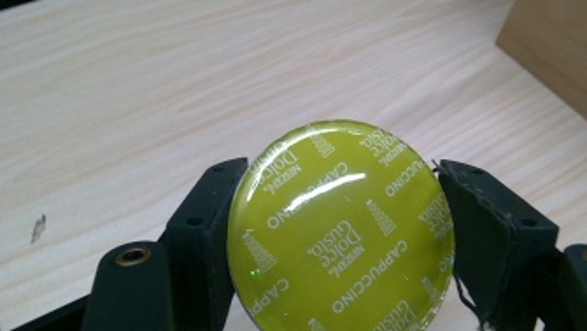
Operator: i need the depth for pixel (549, 65)
Use cm.
Robot: 23.0 centimetres.
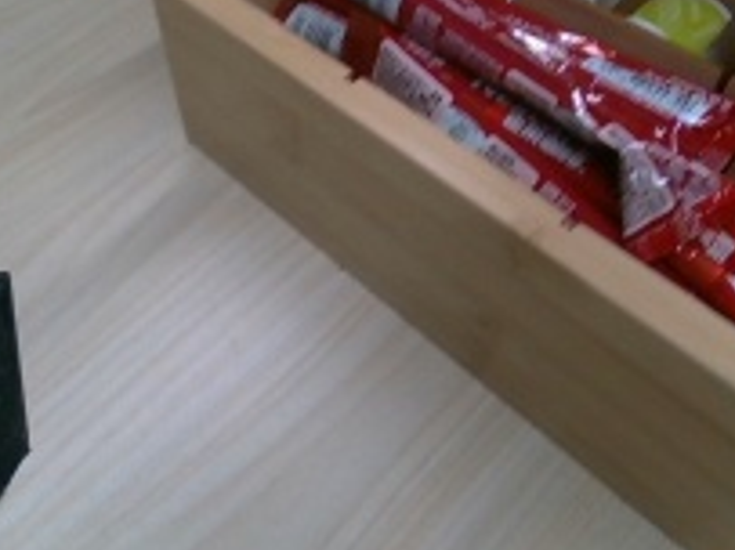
Operator: i need the depth for pixel (106, 157)
Use cm.
Robot: 29.5 centimetres.
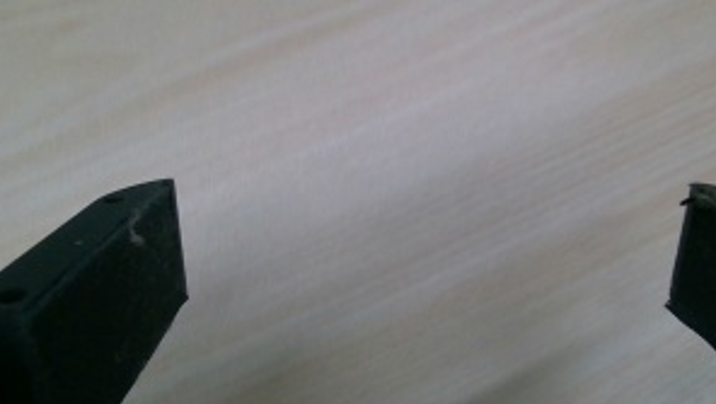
Operator: i need the depth for pixel (615, 61)
Use cm.
Robot: 16.5 centimetres.
